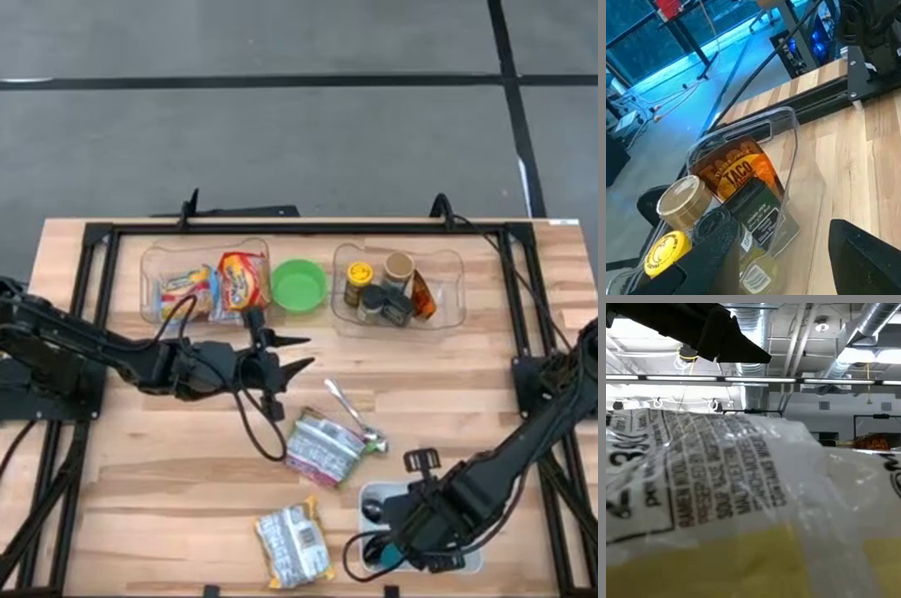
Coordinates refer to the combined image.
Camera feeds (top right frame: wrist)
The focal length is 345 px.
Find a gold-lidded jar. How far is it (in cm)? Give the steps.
Position in the image: (681, 199)
Endpoints: (667, 222), (704, 181)
Apparent size = sqrt((704 - 667)^2 + (222 - 181)^2) = 55 px
Real size ≈ 5.8 cm
Depth = focal length * real size / apparent size = 345 * 5.8 / 55 = 36.4 cm
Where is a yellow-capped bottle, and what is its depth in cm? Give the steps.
Position in the image: (665, 252)
Endpoints: (643, 269), (688, 233)
Apparent size = sqrt((688 - 643)^2 + (269 - 233)^2) = 58 px
Real size ≈ 5.3 cm
Depth = focal length * real size / apparent size = 345 * 5.3 / 58 = 31.5 cm
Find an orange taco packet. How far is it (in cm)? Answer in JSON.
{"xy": [739, 173], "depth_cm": 41.1}
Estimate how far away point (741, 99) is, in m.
3.259
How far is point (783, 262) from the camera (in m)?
0.384
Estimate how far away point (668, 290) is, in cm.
6.3
